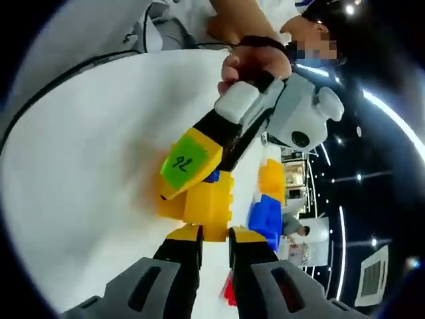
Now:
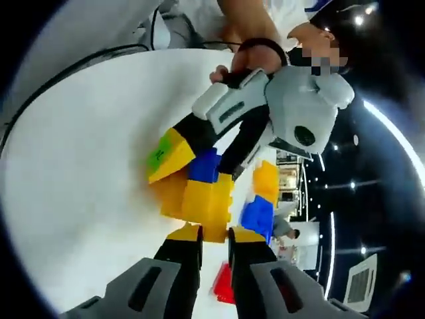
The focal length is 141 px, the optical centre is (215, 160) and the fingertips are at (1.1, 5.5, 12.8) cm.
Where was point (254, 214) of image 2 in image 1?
[262, 214]
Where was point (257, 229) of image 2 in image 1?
[264, 229]
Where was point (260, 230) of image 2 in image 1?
[268, 230]
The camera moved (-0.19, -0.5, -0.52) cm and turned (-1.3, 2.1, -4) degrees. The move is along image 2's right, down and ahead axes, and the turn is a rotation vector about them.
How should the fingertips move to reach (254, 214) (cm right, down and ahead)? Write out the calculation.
In image 1: (262, 214)
Lens distortion: small
Corrected for the turn = (262, 214) rotated by (1.3, -2.1, 4) degrees = (252, 213)
Disparity in x = 252 - 254 = -2 px, too small to triangulate
Depth ~ 35.6 cm
Right of the camera ~ 10.6 cm
Down from the camera ~ 14.9 cm
Offset = (right, down, depth) - fingertips = (10.6, 14.9, 35.6) - (1.1, 5.5, 12.8) = (9.5, 9.4, 22.8) cm
Is that point where the fingertips would close? no
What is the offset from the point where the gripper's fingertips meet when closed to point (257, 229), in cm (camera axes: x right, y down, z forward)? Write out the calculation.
In image 1: (264, 229)
Lens distortion: too large to triangulate
Depth ~ 33.5 cm
Right of the camera ~ 11.3 cm
Down from the camera ~ 18.6 cm
Offset = (right, down, depth) - fingertips = (11.3, 18.6, 33.5) - (1.1, 5.5, 12.8) = (10.2, 13.1, 20.7) cm
Is that point where the fingertips would close? no
